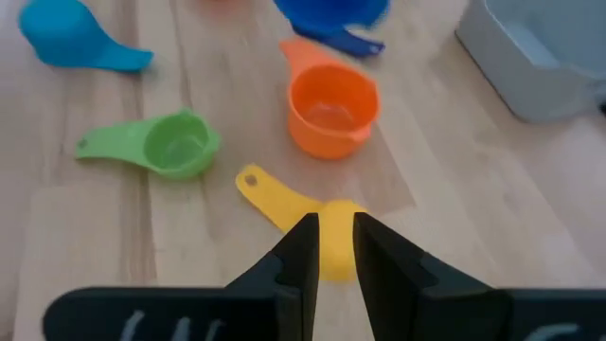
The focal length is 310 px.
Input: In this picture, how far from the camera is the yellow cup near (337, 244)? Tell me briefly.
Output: It's roughly 9 inches from the lens.
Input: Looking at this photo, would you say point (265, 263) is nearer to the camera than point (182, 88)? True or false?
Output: true
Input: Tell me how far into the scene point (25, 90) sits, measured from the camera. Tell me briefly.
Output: I'd estimate 12 inches.
